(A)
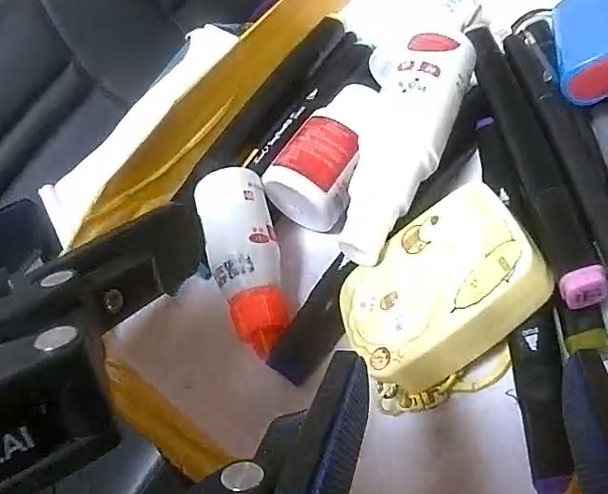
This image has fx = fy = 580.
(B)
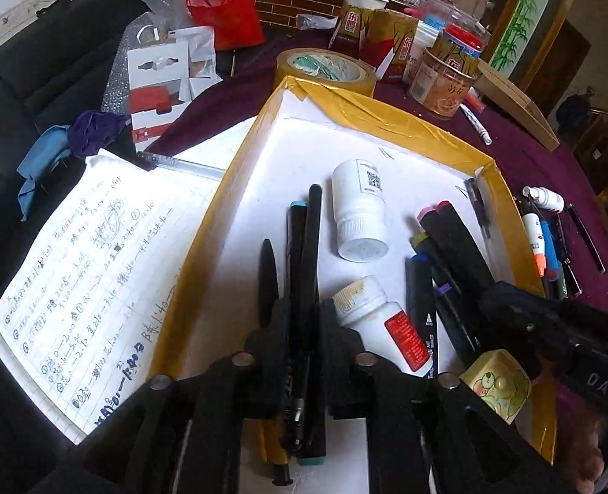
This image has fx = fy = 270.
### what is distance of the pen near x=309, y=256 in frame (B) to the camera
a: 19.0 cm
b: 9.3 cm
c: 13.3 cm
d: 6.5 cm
c

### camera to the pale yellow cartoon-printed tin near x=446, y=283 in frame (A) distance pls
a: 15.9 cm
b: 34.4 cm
a

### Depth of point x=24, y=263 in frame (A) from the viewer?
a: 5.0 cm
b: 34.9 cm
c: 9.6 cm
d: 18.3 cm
d

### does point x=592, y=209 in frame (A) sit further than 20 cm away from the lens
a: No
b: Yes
a

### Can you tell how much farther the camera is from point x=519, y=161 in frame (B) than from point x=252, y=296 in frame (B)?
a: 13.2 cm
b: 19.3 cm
b

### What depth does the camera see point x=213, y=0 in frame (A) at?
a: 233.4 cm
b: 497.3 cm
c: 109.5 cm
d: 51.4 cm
c

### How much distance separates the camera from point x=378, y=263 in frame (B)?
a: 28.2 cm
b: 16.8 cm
b

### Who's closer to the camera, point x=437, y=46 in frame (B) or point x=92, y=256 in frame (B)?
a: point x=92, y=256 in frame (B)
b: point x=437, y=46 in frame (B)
a

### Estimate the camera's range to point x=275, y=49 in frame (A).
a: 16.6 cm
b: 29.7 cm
b

